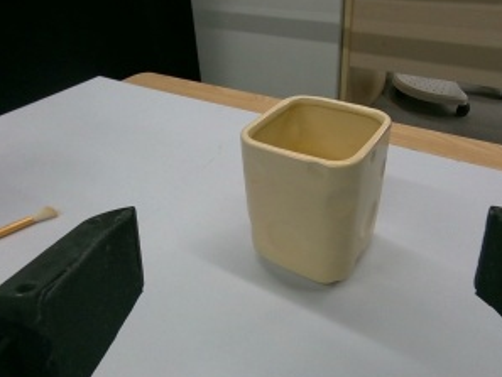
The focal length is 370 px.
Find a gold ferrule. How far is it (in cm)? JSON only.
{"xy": [5, 230], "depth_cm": 32.7}
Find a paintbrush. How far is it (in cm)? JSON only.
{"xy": [48, 213], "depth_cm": 34.8}
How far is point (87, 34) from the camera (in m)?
1.418
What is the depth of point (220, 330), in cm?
24.3
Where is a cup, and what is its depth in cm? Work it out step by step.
Location: (313, 142)
Edges: (294, 271), (322, 98)
Span in the image = sqrt((322 - 294)^2 + (271 - 98)^2) = 175 px
Real span ≈ 12.9 cm
Depth = focal length * real span / span in the image = 370 * 12.9 / 175 = 27.3 cm
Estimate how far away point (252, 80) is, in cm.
170.6
